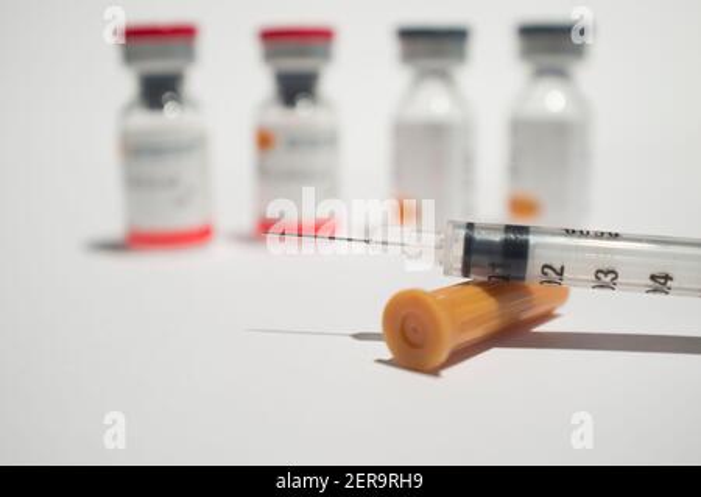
- What's the minimum gripper opening that fits around the red-capped vial at (164, 142)? Use a full sentence.
- The true width of the red-capped vial at (164, 142) is 0.5 inches.
- Find the distance between the red-capped vial at (164, 142) and the camera. Use a full sentence.
- In this image, the depth of the red-capped vial at (164, 142) is roughly 8.2 inches.
- How long is the red-capped vial at (164, 142) physically? Use a full sentence.
- At its longest, the red-capped vial at (164, 142) measures roughly 1.4 inches.
